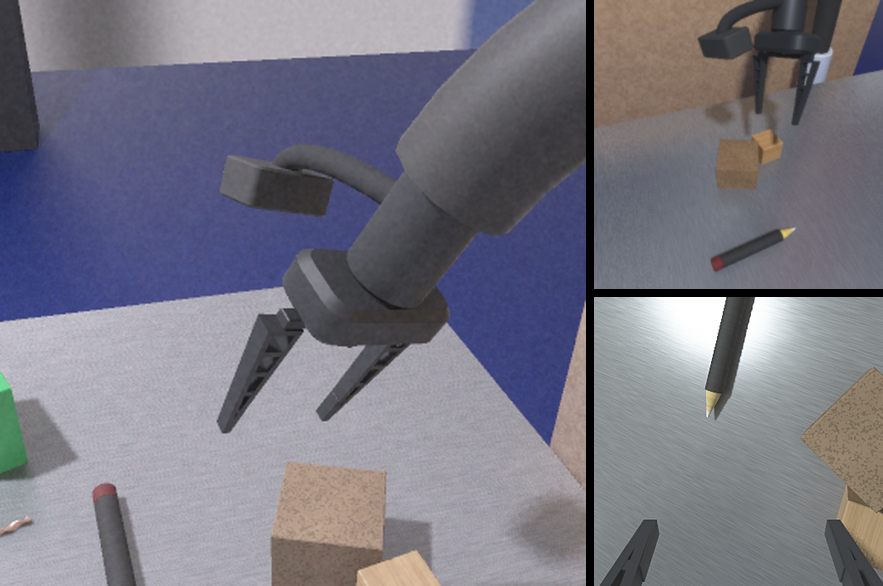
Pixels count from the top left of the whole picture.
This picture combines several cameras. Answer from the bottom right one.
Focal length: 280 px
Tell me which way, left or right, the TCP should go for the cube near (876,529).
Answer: Right, judging by the image.
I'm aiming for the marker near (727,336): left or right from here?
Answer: Left, as far as I can tell.
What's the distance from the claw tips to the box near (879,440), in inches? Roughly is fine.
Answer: 5 in in a straight line.
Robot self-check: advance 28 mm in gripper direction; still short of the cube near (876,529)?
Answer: Yes
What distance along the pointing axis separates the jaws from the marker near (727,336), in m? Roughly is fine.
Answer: 0.19 m forward.
